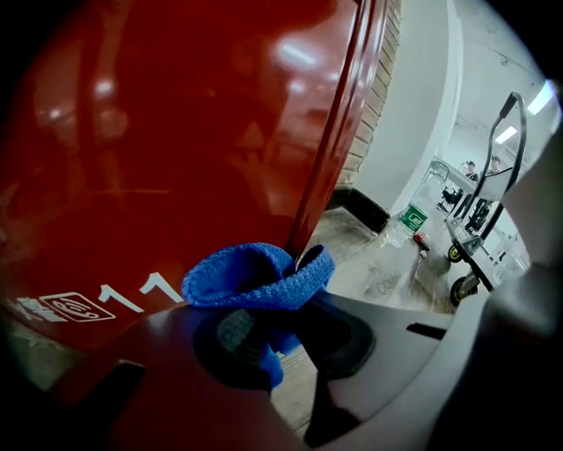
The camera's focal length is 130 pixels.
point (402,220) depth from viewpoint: 38.8 centimeters.
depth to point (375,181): 44.3 centimeters.
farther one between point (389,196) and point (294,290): Point (389,196).
